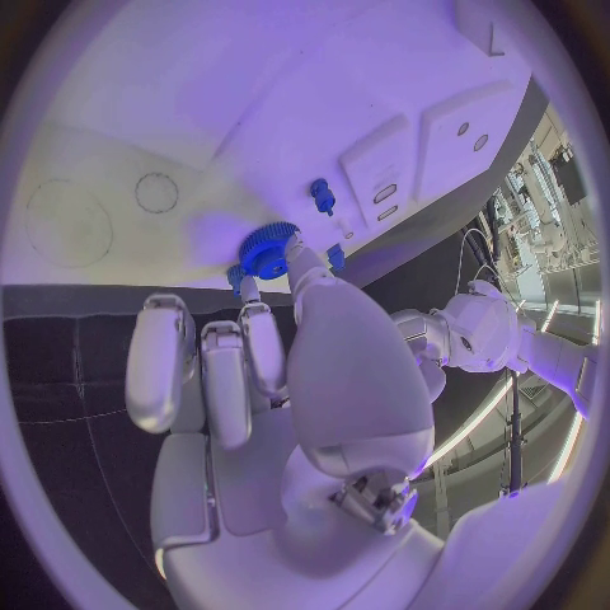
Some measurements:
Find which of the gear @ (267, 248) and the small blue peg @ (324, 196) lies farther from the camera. the gear
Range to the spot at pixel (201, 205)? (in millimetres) 87 mm
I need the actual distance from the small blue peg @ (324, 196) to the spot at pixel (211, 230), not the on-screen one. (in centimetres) 8.2 cm
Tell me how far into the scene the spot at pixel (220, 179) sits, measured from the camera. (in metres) 0.079 m
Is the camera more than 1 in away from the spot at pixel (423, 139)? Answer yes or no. yes
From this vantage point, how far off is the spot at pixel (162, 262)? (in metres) 0.108 m
